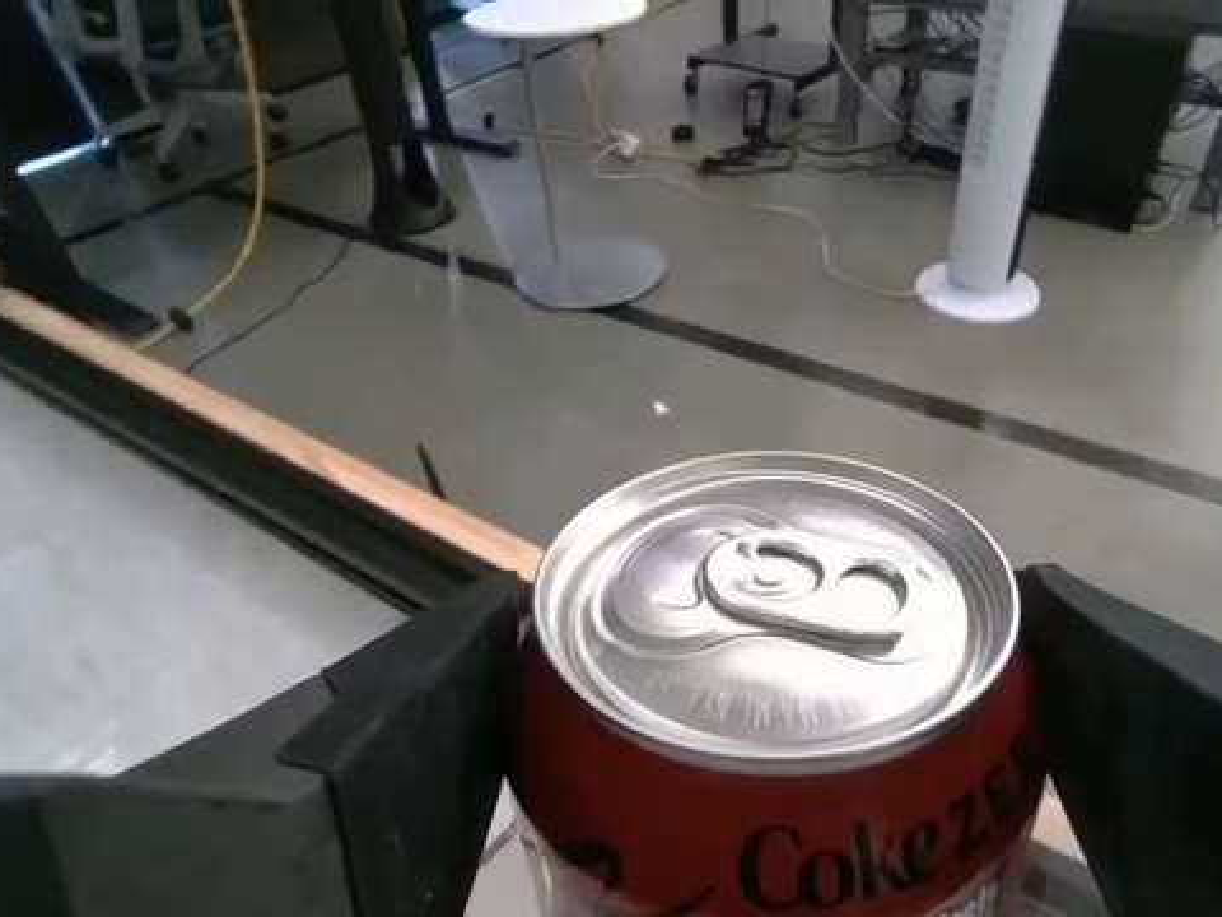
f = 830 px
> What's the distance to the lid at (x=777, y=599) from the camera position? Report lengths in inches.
3.3 inches
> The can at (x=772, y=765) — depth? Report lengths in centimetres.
7.0 centimetres
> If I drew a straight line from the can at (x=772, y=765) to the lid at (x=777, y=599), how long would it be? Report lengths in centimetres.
1.8 centimetres
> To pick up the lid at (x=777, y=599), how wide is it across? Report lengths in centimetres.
4.9 centimetres
